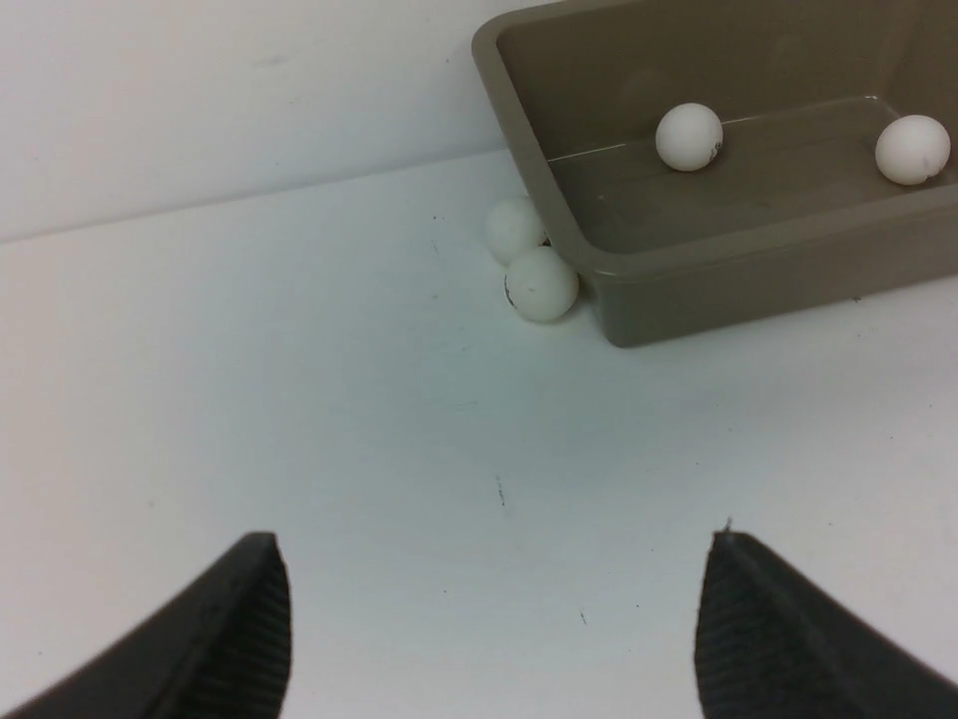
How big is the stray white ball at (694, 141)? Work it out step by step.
Actual size ≈ 3.8 cm
Edge pixels: (666, 114), (712, 159)
Apparent size = sqrt((712 - 666)^2 + (159 - 114)^2) = 64 px
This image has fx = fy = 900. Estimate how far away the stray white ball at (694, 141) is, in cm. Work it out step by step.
Depth = focal length * actual size / apparent size = 900 * 3.8 / 64 = 53.4 cm
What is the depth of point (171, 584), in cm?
39.8
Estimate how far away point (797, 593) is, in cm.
9.6
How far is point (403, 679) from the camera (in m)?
0.366
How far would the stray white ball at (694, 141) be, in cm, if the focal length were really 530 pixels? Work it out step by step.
Depth = focal length * actual size / apparent size = 530 * 3.8 / 64 = 31.5 cm
